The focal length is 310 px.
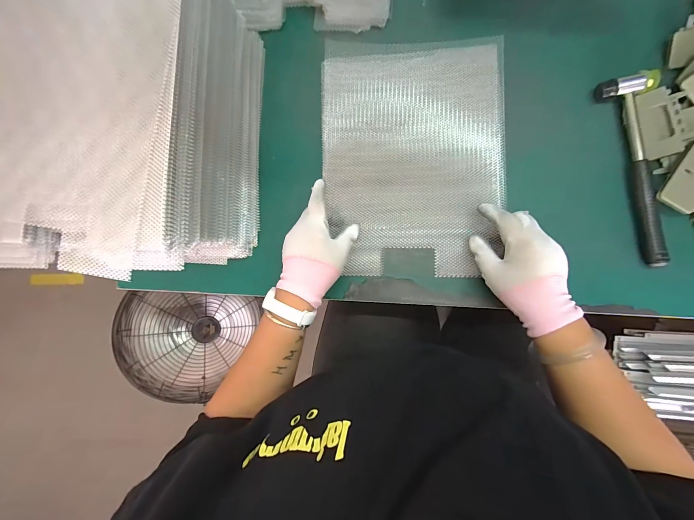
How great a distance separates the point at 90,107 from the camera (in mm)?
325

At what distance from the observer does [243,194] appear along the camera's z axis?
0.447 m

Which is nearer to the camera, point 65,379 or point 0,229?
point 0,229

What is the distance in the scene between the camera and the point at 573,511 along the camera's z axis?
194 millimetres

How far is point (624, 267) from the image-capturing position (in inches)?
16.43

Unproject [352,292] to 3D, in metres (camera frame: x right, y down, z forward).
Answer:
(0.008, 0.048, 0.452)

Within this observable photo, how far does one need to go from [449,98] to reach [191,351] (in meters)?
0.924

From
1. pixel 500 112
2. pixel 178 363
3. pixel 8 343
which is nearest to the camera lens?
pixel 500 112

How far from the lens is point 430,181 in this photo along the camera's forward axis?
44.8cm

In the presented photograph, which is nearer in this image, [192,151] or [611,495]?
[611,495]

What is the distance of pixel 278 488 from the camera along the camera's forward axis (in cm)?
21.4

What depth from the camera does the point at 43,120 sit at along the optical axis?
336 millimetres

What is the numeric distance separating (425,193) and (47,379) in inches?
77.27

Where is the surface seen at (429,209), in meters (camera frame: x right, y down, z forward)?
(0.120, -0.073, 0.447)

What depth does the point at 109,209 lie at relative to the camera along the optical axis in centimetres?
31.6

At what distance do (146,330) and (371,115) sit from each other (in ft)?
2.794

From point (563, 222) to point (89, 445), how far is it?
2.255 m

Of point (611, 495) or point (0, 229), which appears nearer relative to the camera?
point (611, 495)

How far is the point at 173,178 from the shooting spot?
1.044 ft

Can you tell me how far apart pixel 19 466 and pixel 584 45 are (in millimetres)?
2515

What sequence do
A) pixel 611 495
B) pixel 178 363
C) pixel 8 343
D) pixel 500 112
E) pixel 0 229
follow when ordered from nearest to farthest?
pixel 611 495
pixel 0 229
pixel 500 112
pixel 178 363
pixel 8 343

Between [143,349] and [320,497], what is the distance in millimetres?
870

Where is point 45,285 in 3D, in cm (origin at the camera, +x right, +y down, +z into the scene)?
(-135.8, 11.5, 139.4)
